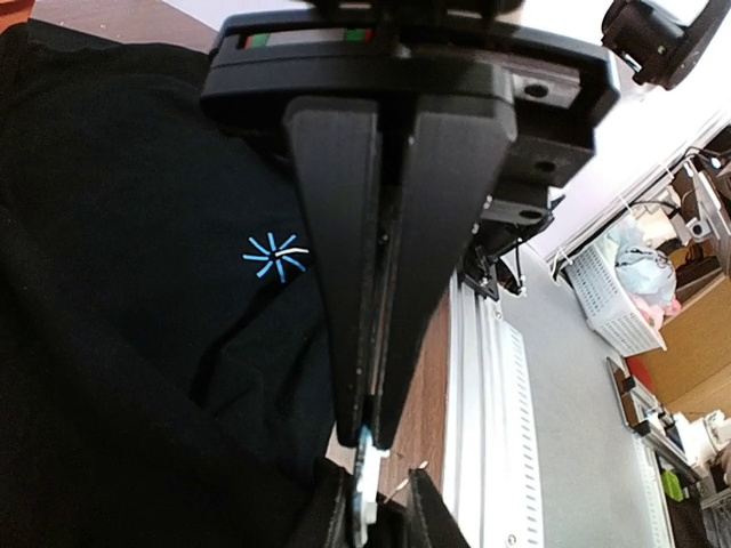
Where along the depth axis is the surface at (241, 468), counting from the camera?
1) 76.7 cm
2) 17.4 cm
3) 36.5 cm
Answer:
2) 17.4 cm
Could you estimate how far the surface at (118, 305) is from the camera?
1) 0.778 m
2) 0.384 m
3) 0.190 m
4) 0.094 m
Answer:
3) 0.190 m
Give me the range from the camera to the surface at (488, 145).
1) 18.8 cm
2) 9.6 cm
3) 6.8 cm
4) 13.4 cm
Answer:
3) 6.8 cm
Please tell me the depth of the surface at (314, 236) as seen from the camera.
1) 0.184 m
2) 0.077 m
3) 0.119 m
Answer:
2) 0.077 m
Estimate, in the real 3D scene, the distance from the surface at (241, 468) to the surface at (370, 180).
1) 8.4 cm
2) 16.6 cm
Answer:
2) 16.6 cm
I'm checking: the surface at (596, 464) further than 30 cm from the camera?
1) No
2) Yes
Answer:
2) Yes
